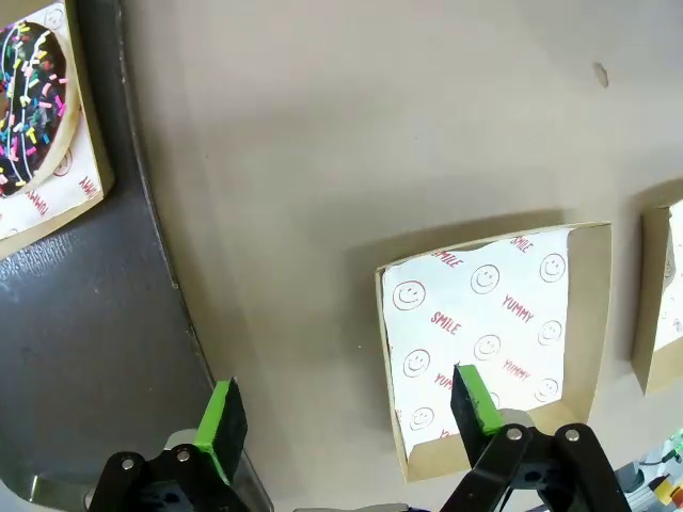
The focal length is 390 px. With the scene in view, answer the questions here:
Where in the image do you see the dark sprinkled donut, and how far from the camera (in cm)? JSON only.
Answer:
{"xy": [28, 102], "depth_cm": 12.2}

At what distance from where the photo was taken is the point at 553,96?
0.178 metres

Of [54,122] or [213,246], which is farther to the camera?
[213,246]

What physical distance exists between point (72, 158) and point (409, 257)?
186mm

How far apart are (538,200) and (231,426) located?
18.8 centimetres

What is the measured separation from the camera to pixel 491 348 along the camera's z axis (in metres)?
0.218

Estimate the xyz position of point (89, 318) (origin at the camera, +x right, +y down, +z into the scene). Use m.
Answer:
(-0.152, 0.034, 0.198)

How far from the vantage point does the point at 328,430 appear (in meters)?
0.230

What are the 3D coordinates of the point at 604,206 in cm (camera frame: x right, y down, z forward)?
(16.2, -3.4, 19.7)

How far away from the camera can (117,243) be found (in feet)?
0.611

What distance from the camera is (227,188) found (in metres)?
0.186

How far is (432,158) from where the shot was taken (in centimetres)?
18.6

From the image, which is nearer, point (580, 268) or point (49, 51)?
point (49, 51)

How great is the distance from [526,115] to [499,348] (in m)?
0.137

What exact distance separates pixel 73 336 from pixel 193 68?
0.176 meters

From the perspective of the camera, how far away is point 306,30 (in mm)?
166

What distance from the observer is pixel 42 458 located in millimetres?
233

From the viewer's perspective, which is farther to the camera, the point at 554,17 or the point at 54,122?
the point at 554,17
